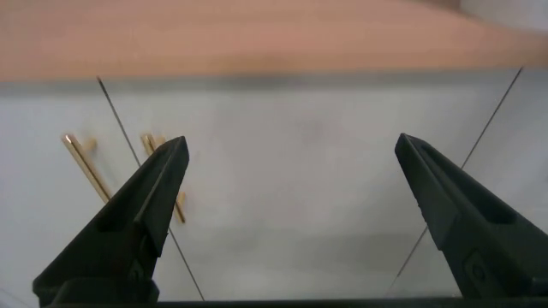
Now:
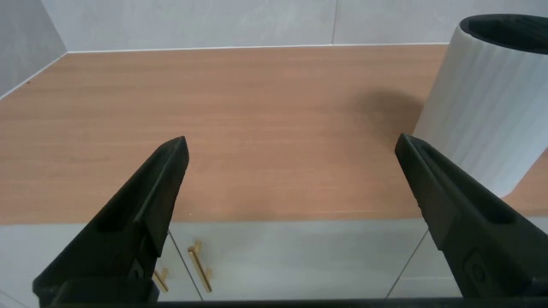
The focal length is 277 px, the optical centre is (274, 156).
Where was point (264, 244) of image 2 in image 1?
[259, 131]
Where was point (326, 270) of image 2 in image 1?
[346, 196]
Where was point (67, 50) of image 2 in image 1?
out of view
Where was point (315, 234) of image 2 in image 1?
[336, 111]
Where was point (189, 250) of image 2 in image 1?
[148, 135]
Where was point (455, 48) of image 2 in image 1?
out of view
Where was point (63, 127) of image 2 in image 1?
out of view
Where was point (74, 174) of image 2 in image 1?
out of view
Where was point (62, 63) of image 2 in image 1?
out of view
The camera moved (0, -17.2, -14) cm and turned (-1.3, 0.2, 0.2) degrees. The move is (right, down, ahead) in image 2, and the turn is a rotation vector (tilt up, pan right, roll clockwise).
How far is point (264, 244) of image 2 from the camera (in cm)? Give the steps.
Same point in image 1: (259, 131)
Lens distortion: small
Without the rotation = (259, 131) rotated by (1.3, -0.2, -0.2) degrees = (258, 125)
Shift in y = 125 − 244 = -119 px
Pixels from centre = 125 − 156 = -31 px
Depth = (focal length × move down − pixels from centre × move ahead) / shift = (277 × (-17.2) − (-31) × (-14)) / (-119) = (-4764.4 − 434) / (-119) = -5198.4 / (-119) = 43.7 cm
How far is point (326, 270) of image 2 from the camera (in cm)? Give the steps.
Same point in image 1: (346, 196)
Lens distortion: small
Without the rotation = (346, 196) rotated by (1.3, -0.2, -0.2) degrees = (345, 189)
Shift in y = 189 − 270 = -81 px
Pixels from centre = 189 − 156 = 33 px
Depth = (focal length × move down − pixels from centre × move ahead) / shift = (277 × (-17.2) − 33 × (-14)) / (-81) = (-4764.4 − (-462)) / (-81) = -4302.4 / (-81) = 53.1 cm
